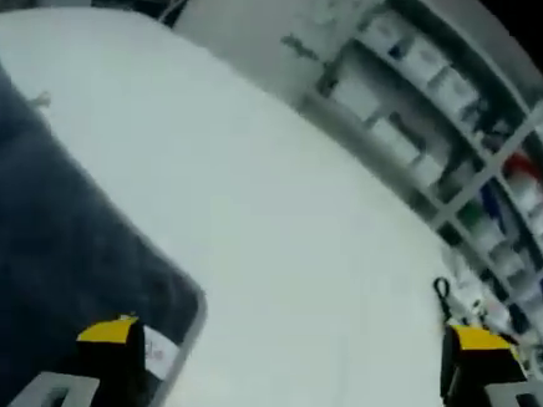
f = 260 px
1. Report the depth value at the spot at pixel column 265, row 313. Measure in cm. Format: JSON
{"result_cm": 25.3}
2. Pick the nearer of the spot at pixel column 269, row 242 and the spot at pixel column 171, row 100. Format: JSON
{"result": "spot at pixel column 269, row 242"}
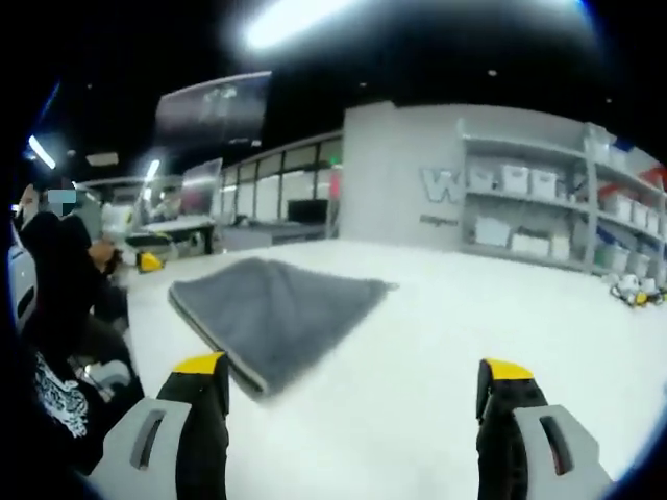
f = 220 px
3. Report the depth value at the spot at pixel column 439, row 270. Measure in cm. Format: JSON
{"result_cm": 65.1}
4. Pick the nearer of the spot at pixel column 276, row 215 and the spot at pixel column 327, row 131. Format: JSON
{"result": "spot at pixel column 327, row 131"}
